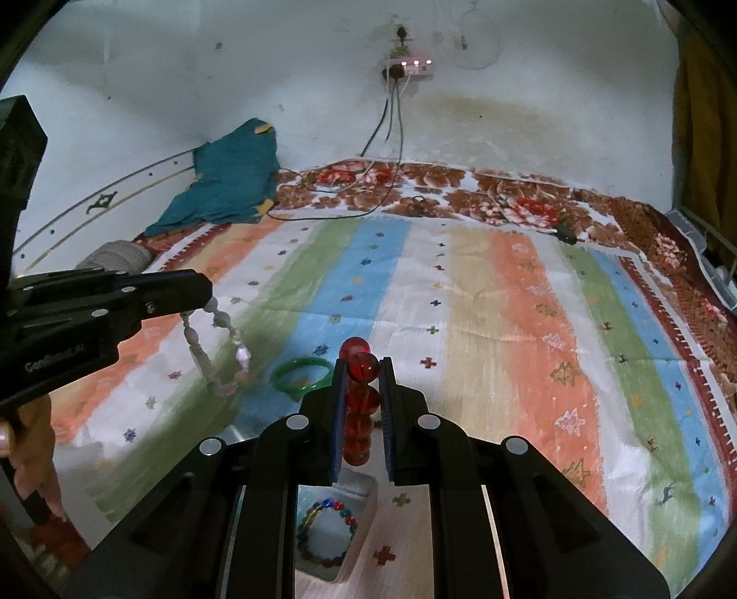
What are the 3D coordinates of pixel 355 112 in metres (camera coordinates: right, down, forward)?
(-0.043, -0.673, 0.852)

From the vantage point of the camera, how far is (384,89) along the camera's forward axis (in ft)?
2.539

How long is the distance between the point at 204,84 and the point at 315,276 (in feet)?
4.011

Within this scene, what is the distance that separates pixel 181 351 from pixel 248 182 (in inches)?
27.13

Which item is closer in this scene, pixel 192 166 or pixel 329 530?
pixel 329 530

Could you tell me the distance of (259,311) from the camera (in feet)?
1.425

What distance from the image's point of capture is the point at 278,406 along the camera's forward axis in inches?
11.76

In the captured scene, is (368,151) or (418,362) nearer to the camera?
(418,362)

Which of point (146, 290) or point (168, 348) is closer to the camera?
point (146, 290)

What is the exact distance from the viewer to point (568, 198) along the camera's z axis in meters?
0.726

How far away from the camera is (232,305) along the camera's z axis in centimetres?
44.5

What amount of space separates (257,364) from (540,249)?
2.032 ft

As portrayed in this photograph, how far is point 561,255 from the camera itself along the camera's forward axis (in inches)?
21.45

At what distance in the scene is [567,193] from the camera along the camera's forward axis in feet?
2.451

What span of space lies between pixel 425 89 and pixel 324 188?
0.498 m

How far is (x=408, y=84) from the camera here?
0.743 meters

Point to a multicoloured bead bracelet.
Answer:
(327,532)

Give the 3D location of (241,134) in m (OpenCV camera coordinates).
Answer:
(-0.522, -0.689, 0.942)

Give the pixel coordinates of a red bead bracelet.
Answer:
(359, 401)

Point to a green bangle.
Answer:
[302,374]
